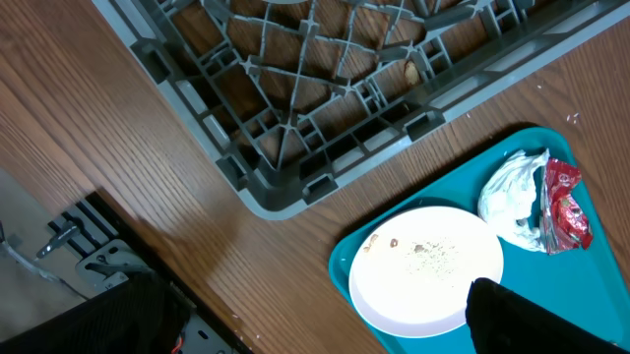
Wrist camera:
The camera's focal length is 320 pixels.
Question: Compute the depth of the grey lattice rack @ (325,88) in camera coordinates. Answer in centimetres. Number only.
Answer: 32.0

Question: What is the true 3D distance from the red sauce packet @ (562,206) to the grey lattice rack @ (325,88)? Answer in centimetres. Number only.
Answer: 30.5

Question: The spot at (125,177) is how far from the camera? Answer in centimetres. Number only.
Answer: 34.5

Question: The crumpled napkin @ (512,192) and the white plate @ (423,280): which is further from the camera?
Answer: white plate

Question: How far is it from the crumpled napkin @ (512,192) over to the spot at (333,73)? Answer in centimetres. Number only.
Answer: 23.2

